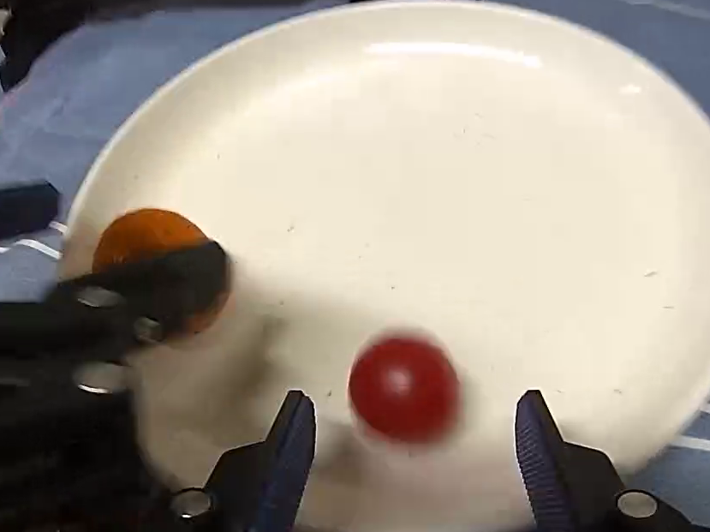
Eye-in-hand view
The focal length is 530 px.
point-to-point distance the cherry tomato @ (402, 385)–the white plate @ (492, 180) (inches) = 4
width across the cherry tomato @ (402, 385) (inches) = 1
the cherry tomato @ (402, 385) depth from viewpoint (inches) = 5
